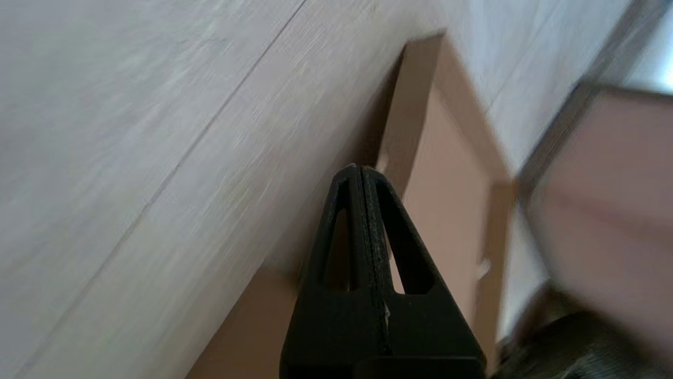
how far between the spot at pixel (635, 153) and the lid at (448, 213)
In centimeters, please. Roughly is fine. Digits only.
33
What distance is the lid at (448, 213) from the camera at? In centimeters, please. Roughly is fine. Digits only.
43
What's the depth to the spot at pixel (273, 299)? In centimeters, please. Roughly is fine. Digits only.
29
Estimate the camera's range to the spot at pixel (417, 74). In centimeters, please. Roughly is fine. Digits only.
30
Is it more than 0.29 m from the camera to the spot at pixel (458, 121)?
yes
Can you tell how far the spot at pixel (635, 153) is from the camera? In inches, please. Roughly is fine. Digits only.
22
